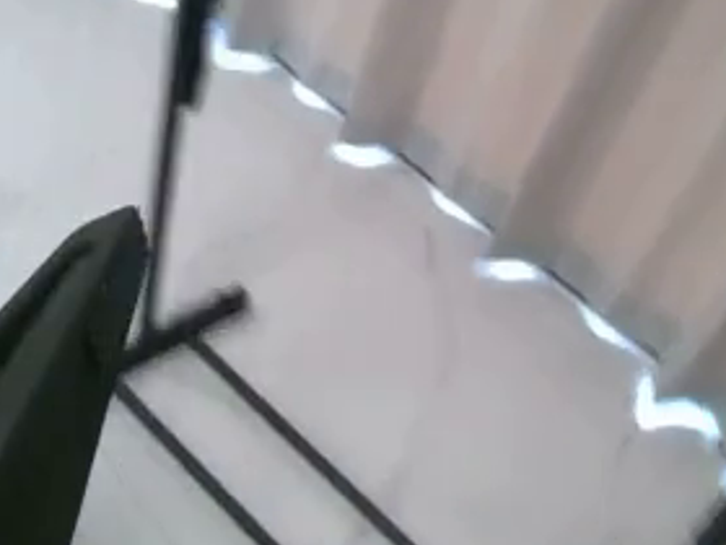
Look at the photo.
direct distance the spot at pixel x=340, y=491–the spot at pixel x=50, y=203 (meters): 0.71
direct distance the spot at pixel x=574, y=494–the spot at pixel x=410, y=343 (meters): 0.36
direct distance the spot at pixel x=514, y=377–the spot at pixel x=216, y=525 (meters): 0.57
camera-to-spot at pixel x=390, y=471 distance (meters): 1.23
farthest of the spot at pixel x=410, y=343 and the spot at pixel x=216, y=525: spot at pixel x=410, y=343
